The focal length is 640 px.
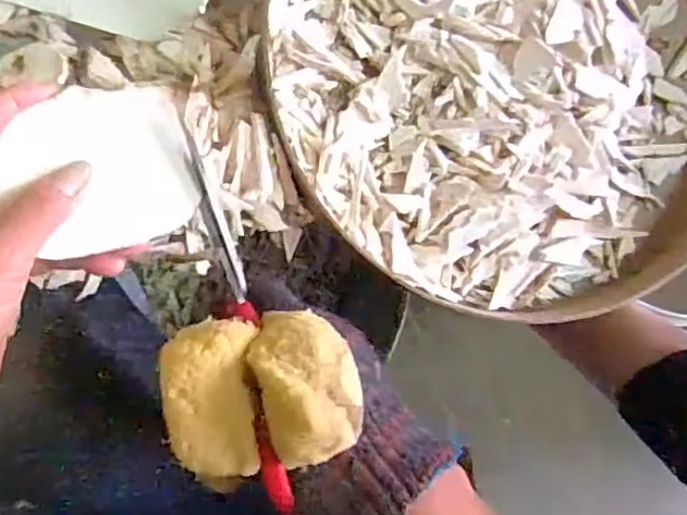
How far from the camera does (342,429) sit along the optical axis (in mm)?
260

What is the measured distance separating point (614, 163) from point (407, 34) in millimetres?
153

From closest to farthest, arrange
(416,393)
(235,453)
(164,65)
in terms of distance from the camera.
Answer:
(235,453)
(164,65)
(416,393)

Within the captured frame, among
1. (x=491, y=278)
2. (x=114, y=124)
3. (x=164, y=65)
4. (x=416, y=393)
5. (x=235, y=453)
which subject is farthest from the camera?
(x=416, y=393)

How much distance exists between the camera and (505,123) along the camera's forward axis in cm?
36.4

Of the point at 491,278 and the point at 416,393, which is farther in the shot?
the point at 416,393

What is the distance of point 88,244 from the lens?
0.953 ft

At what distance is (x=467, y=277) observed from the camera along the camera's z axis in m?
0.385

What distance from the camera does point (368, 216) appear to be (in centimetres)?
36.6

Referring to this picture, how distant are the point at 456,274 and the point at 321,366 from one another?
0.484ft

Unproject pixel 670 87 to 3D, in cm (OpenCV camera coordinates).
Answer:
(20.8, -10.9, 40.5)

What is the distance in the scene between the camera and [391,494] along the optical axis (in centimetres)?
27.8

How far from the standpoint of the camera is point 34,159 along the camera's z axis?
0.287m

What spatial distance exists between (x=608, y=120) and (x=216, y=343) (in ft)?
0.894

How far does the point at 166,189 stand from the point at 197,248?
56mm

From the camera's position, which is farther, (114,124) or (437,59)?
(437,59)

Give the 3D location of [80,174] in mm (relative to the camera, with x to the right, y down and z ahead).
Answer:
(-120, -38, 288)

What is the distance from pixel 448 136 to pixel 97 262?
7.96 inches

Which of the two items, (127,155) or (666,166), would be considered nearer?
(127,155)

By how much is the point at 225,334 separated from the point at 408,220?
14.4cm

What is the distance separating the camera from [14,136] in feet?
0.937

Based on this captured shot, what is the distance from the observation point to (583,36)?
14.36 inches

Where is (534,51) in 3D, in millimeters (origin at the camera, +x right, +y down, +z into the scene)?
(108, -117, 357)
